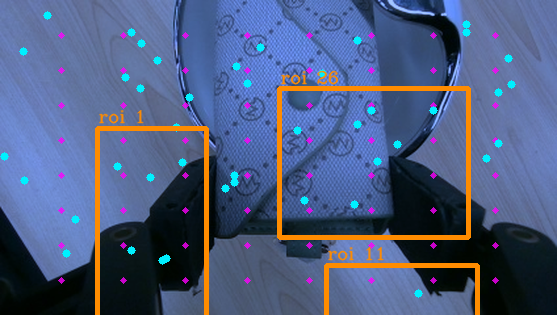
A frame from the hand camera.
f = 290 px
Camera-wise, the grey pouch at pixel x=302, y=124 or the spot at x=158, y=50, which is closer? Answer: grey pouch at pixel x=302, y=124
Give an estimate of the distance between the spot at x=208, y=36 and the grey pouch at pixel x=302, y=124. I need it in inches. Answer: 4
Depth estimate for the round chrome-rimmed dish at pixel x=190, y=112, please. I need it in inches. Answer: 6
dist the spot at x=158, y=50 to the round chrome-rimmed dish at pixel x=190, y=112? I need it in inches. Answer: 4
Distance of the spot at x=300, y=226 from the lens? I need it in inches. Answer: 3
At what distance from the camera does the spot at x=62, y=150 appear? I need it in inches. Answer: 8
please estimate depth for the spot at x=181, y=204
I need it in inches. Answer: 3
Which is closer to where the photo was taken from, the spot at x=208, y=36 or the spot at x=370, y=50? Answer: spot at x=370, y=50
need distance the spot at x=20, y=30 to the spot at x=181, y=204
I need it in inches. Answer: 9
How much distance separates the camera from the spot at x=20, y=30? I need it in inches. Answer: 8
